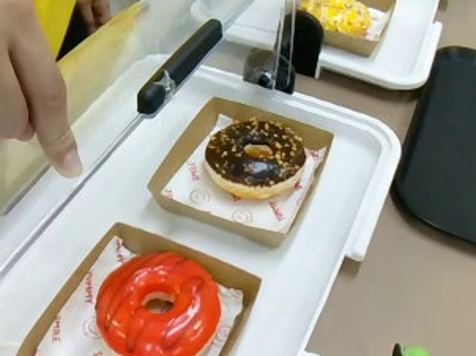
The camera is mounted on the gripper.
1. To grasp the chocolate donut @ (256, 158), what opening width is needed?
roughly 9.2 centimetres
